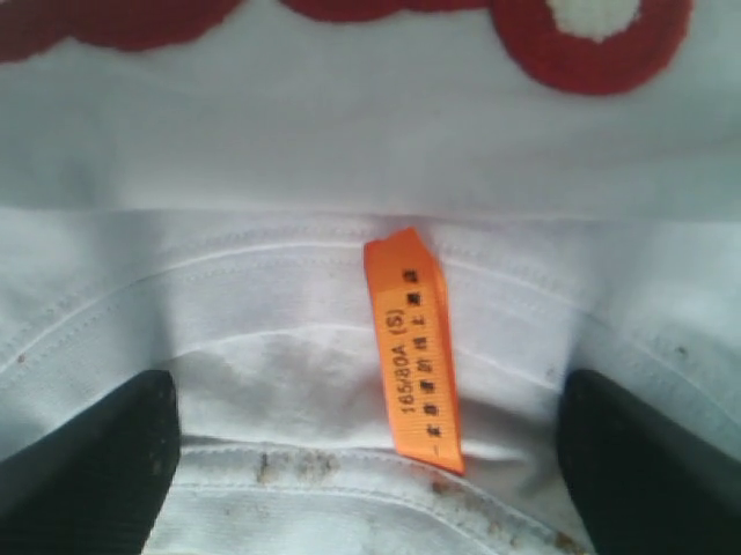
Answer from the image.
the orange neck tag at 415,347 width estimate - 1.4 cm.
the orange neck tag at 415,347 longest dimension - 4.9 cm.
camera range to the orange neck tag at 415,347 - 10.6 cm.
